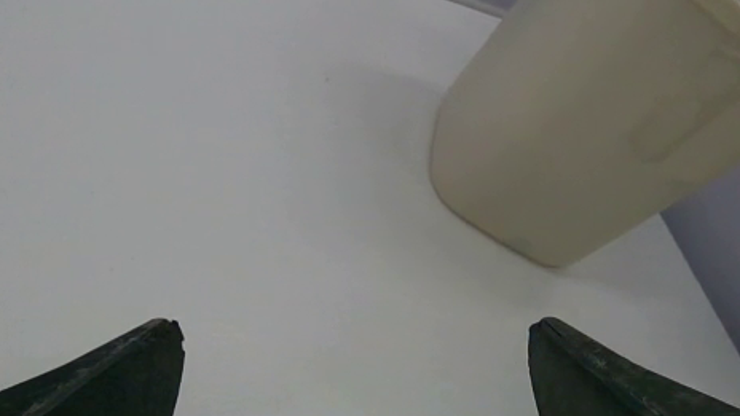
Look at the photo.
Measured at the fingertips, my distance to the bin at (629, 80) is 36.1cm.
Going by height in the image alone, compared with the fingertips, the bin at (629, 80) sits higher.
